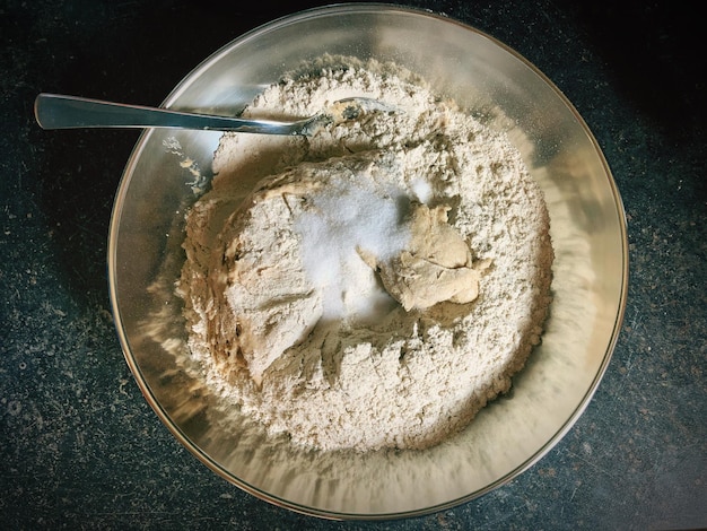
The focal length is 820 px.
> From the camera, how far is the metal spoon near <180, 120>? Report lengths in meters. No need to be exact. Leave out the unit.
0.42
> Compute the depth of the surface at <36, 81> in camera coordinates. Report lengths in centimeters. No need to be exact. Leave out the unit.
48
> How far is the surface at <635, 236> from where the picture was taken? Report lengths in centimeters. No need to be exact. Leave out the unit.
48
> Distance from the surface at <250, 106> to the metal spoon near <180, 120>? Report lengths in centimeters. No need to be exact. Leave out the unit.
4
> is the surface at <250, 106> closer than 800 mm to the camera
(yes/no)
yes
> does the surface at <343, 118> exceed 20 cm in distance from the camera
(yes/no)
yes
